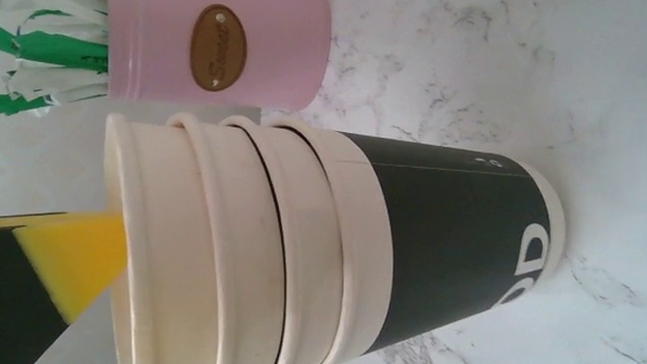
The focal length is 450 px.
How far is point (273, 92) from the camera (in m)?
0.352
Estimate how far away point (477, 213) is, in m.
0.144
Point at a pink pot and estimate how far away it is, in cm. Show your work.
Location: (217, 43)
Opposite edges: (108, 21), (330, 34)
Span in pixels = sqrt((330 - 108)^2 + (34 - 21)^2) = 222 px
Physical span ≈ 15.4 cm
Distance from the camera = focal length * physical span / span in pixels = 450 * 15.4 / 222 = 31.2 cm
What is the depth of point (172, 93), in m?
0.328
